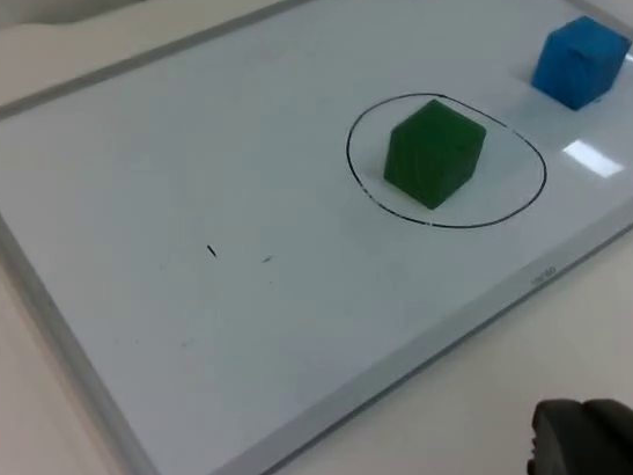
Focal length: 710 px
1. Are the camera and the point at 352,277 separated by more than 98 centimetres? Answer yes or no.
no
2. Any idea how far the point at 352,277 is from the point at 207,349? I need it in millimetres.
109 millimetres
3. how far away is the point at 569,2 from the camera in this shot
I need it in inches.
28.3 inches
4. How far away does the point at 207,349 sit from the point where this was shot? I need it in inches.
17.3 inches
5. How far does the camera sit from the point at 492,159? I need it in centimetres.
56.1 centimetres
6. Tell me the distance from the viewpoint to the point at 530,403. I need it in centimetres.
42.3 centimetres
